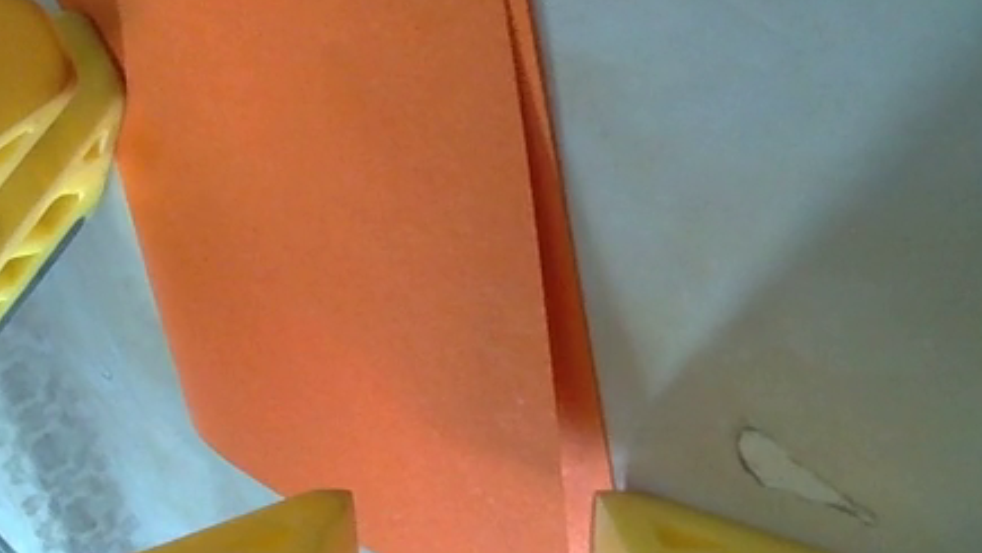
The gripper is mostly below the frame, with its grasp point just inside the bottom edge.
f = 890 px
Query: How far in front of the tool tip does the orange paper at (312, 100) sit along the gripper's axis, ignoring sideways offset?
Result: About 2.7 centimetres along the axis.
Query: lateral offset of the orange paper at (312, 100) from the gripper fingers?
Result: About 1.8 centimetres to the left, I think.
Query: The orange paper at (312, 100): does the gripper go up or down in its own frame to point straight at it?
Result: Move the gripper up.
